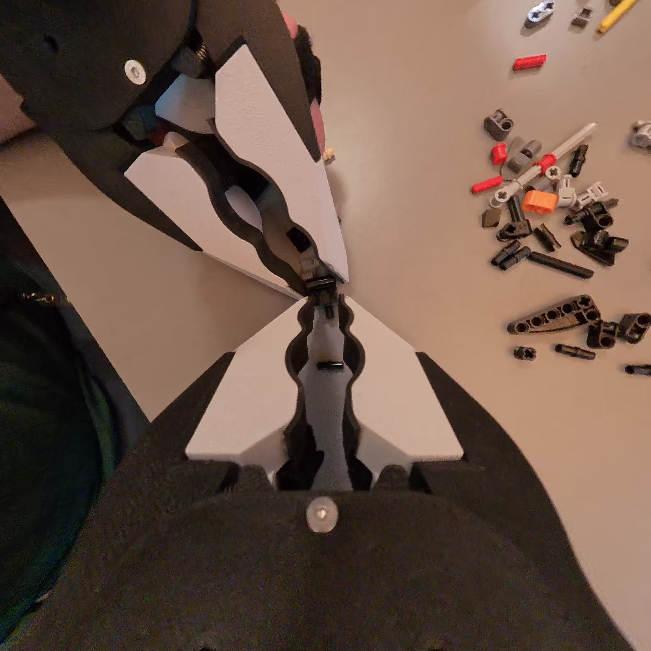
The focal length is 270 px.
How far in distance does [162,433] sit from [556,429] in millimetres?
183

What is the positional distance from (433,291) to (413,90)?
4.88 inches

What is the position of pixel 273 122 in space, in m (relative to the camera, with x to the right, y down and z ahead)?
(-0.019, -0.075, 0.101)

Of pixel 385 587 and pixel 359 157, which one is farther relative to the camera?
pixel 359 157

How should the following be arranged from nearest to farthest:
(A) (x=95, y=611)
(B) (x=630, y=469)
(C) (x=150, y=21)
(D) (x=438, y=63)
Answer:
(A) (x=95, y=611)
(C) (x=150, y=21)
(B) (x=630, y=469)
(D) (x=438, y=63)

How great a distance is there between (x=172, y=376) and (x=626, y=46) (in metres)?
0.327

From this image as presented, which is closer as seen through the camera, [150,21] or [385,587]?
[385,587]

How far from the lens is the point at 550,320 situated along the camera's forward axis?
141 millimetres

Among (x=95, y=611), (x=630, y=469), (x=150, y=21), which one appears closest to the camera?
(x=95, y=611)

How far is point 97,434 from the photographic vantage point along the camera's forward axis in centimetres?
24.2

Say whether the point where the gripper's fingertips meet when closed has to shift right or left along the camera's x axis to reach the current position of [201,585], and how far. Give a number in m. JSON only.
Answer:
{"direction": "left", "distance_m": 0.019}

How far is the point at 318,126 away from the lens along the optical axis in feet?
0.406

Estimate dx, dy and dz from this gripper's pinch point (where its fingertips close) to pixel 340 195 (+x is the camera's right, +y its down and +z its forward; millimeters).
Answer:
(9, -67, 19)

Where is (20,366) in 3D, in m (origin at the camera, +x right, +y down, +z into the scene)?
(-0.224, 0.030, 0.201)

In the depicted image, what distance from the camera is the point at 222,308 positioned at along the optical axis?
0.180 m

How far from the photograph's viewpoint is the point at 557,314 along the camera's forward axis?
14.1 cm

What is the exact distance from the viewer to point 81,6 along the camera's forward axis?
3.10 inches

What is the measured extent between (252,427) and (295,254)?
0.416 ft

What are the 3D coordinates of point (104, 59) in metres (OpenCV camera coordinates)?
(-0.070, -0.084, 0.086)

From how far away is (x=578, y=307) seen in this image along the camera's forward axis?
140mm

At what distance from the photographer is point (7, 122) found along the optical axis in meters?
0.192

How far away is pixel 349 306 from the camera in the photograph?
0.397 feet

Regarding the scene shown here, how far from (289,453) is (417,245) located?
137mm

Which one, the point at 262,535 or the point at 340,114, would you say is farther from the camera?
the point at 340,114

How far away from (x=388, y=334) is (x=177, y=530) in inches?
3.21

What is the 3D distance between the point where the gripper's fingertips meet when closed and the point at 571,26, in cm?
20.7

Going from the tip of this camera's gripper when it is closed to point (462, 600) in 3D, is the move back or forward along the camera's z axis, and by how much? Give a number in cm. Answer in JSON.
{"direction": "back", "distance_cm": 11.2}
